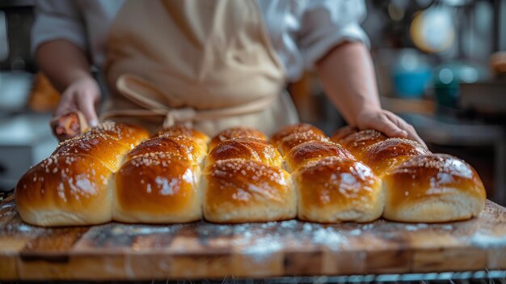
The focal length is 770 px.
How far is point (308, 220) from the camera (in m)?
0.733
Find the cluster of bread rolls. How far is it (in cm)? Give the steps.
Pixel: (245, 177)
Edge pixels: (22, 177), (478, 177)
Span in pixels = 478 - 22 = 456 px
Actual span ~ 43.5 cm
Distance = focal length * actual span / span in pixels = 770 * 43.5 / 456 = 73.5 cm
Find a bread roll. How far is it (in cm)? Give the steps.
Pixel: (432, 190)
Edge pixels: (385, 192), (484, 188)
Span in pixels = sqrt((484 - 385)**2 + (192 - 188)**2) = 99 px
Actual span ~ 9.4 cm
Distance = focal length * actual span / span in pixels = 770 * 9.4 / 99 = 73.1 cm
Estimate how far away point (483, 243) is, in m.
0.676
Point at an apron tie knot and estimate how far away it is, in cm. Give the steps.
Pixel: (179, 116)
Edge pixels: (163, 120), (196, 112)
Span in pixels = sqrt((196 - 163)**2 + (120 - 112)**2) = 34 px
Actual span ~ 4.3 cm
Distance = focal length * actual span / span in pixels = 770 * 4.3 / 34 = 97.4 cm
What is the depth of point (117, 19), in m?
1.005
